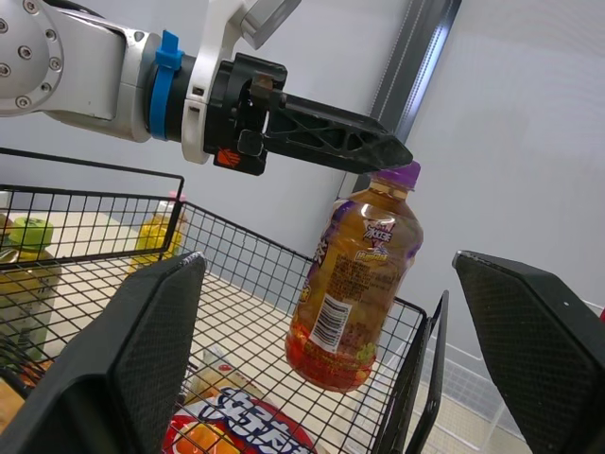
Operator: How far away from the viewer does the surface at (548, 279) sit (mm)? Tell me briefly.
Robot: In this image, the depth of the surface at (548, 279) is roughly 74 mm.
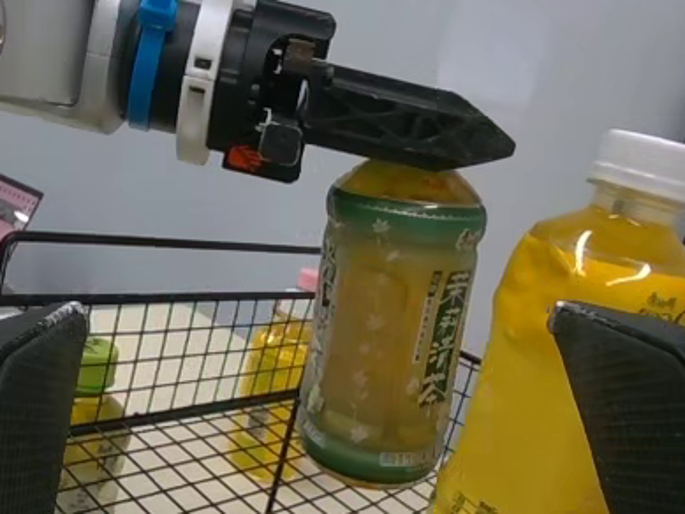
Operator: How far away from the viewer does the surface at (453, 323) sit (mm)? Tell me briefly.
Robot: In this image, the depth of the surface at (453, 323) is roughly 240 mm.
